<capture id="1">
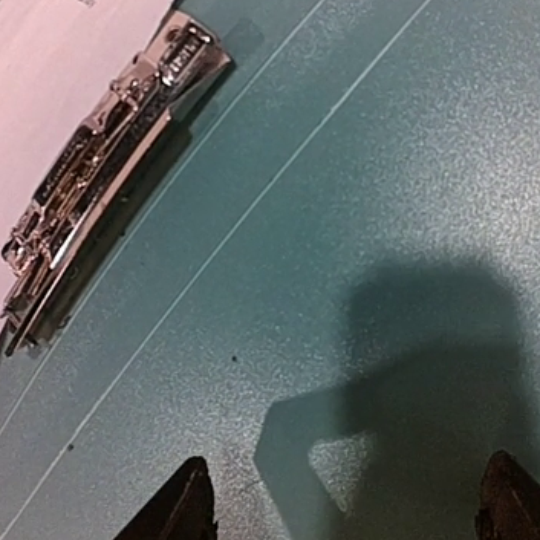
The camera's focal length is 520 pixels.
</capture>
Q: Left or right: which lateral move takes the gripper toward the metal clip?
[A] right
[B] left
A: B
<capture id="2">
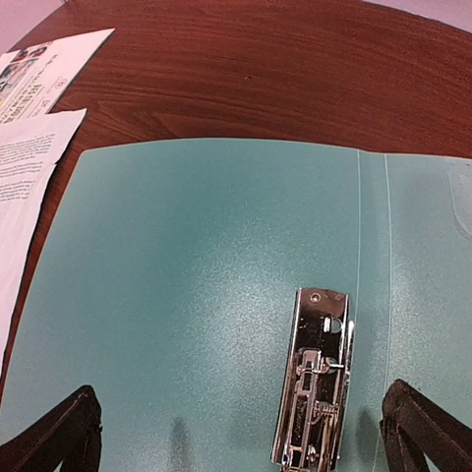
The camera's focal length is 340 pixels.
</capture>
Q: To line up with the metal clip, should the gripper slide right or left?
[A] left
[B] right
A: B
